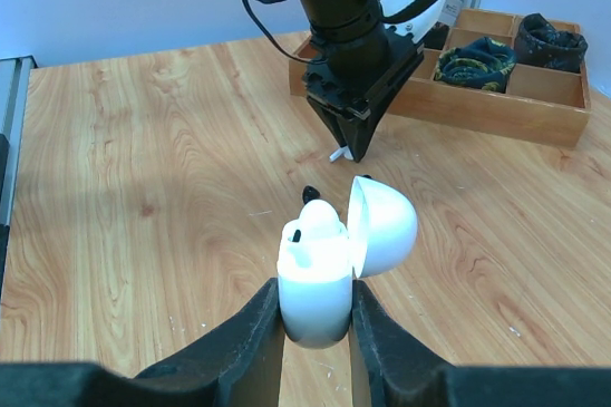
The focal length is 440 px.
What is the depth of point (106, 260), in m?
0.357
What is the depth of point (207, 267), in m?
0.356
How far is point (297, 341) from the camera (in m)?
0.122
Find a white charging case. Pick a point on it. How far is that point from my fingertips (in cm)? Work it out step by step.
Where the fingertips would meet: at (317, 290), depth ≈ 14.9 cm
White charging case: at (319, 264), depth ≈ 11.4 cm
Ahead = object depth − fingertip depth = 11.4 − 14.9 = -3.5 cm
Right of the fingertips ≈ 0.2 cm
Down from the fingertips ≈ -1.1 cm
Straight-line distance = √(ahead² + right² + down²) = √((-3.5)² + 0.2² + (-1.1)²) = 3.7 cm
